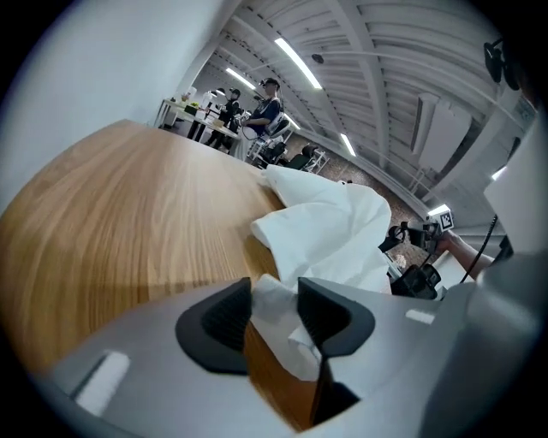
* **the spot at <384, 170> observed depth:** 353 cm
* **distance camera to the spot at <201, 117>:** 111 cm
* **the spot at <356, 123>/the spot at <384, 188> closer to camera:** the spot at <356, 123>
